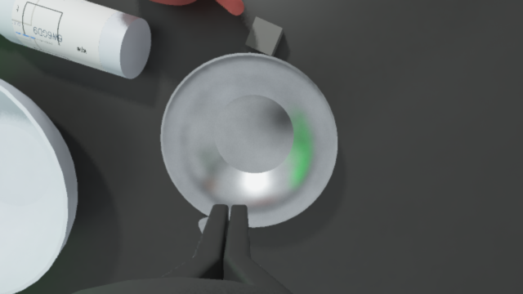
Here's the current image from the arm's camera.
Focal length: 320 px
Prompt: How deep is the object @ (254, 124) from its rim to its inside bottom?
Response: Around 3.7 cm

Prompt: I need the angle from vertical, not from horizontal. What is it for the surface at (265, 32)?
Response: Around 90°

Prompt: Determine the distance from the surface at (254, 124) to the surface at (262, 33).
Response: Around 6.9 cm

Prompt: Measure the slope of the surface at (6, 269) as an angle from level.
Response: Around 62°

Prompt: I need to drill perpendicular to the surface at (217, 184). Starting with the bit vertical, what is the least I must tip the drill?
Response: Around 43°

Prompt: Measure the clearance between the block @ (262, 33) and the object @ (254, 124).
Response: Around 0.6 cm

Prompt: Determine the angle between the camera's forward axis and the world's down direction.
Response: Around 14°

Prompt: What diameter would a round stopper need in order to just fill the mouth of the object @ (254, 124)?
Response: Around 12.1 cm

